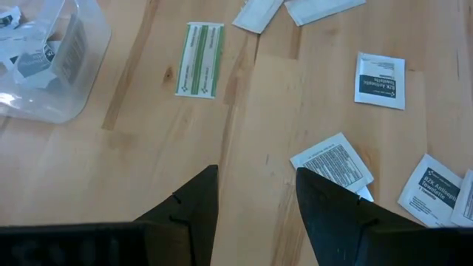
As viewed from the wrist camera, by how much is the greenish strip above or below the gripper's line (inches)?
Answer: Up 2.1 inches.
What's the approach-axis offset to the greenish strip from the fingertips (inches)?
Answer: 6.7 inches.
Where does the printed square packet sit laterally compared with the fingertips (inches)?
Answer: Right 2.9 inches.
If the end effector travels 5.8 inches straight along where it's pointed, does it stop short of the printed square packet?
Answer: No.
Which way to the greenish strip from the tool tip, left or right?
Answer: Left.
